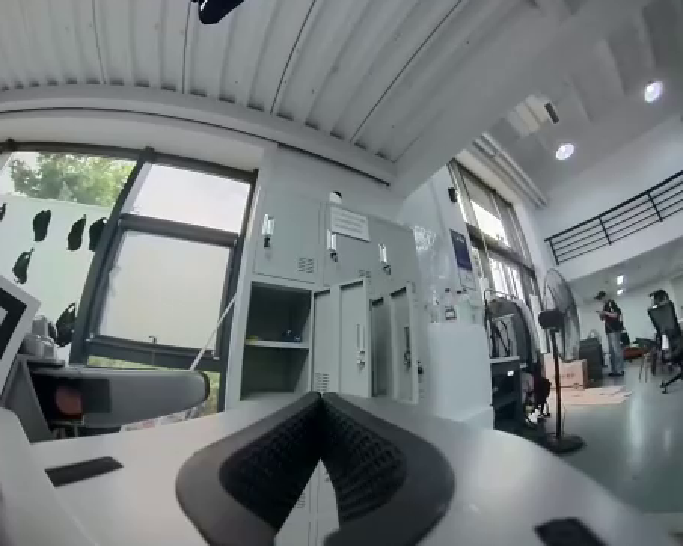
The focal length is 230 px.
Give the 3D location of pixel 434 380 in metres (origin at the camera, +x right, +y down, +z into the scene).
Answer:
(0.470, 0.531, 1.032)

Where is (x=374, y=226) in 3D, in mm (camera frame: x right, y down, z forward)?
(177, -244, 1197)

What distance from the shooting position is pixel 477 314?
2185 mm

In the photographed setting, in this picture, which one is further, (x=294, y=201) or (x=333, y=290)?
(x=294, y=201)

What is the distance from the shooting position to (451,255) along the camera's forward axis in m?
2.29

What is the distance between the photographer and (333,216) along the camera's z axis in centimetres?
108.5

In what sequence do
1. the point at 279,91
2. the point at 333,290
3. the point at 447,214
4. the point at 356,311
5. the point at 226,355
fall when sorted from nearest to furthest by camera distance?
the point at 356,311 → the point at 333,290 → the point at 226,355 → the point at 279,91 → the point at 447,214

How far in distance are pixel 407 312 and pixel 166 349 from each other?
51.98 inches

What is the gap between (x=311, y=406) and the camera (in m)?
0.10

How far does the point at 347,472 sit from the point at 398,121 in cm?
220.8

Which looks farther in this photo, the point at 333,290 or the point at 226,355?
the point at 226,355

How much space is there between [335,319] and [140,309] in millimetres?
1249

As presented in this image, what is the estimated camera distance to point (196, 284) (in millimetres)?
1334

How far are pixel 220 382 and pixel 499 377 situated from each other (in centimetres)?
209.8

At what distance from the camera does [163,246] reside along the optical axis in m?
1.29

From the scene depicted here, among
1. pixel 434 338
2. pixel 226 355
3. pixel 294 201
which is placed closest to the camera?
pixel 294 201

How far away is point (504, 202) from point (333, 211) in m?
6.15

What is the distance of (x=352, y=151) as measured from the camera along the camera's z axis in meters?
1.92

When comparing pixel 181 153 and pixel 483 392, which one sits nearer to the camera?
pixel 483 392

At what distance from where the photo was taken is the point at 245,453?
5.6 centimetres

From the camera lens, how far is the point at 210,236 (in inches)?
56.82

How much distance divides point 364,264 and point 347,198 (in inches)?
37.56

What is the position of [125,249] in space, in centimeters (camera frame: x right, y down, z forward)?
(-142.9, -17.0, 115.1)
